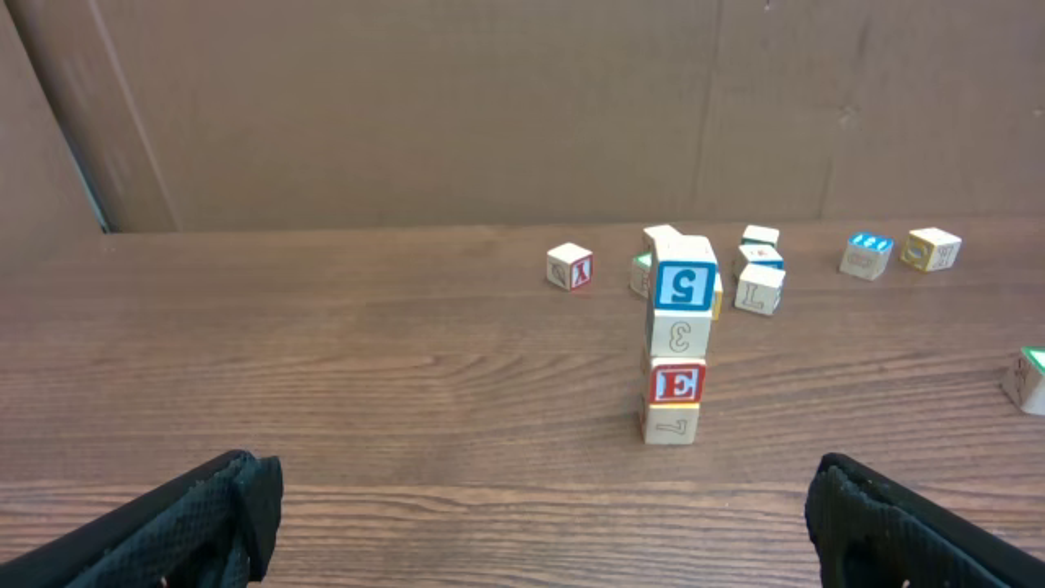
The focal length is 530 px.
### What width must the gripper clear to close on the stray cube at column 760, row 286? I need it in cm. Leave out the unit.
3.2

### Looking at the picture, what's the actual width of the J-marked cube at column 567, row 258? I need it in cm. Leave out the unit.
4.0

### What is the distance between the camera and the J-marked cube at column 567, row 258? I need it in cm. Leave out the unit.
47.2

